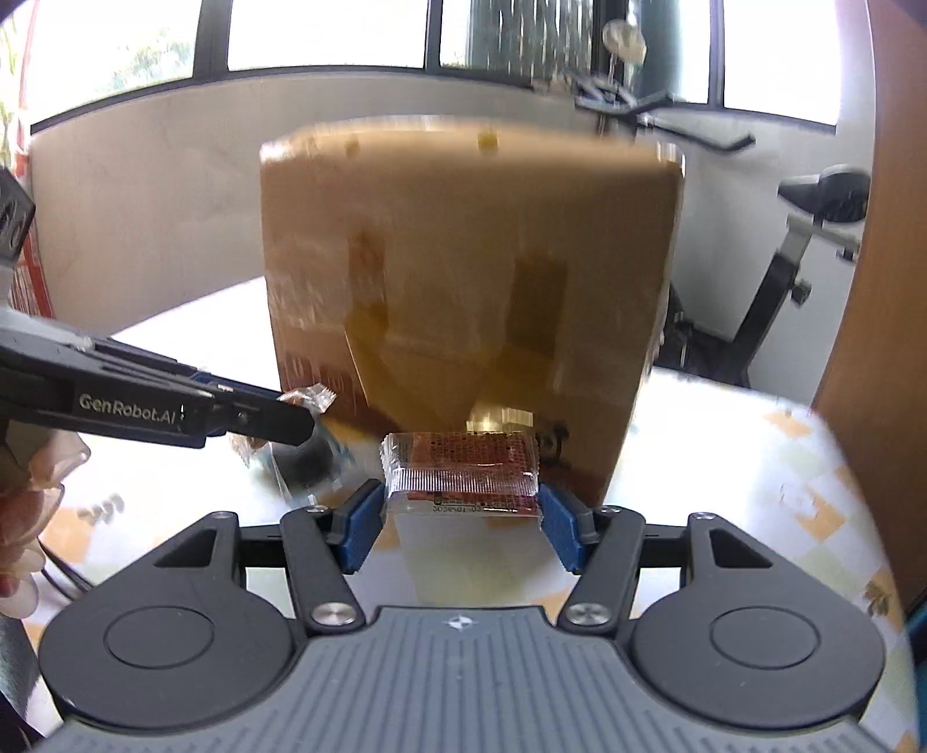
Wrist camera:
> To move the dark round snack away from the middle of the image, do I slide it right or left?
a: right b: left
b
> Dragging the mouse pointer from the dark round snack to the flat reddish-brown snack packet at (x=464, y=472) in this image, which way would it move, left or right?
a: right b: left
a
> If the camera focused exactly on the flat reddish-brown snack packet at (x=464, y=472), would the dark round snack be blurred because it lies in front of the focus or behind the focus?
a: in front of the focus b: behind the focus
b
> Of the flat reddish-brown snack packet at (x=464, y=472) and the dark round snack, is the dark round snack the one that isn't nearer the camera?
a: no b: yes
b
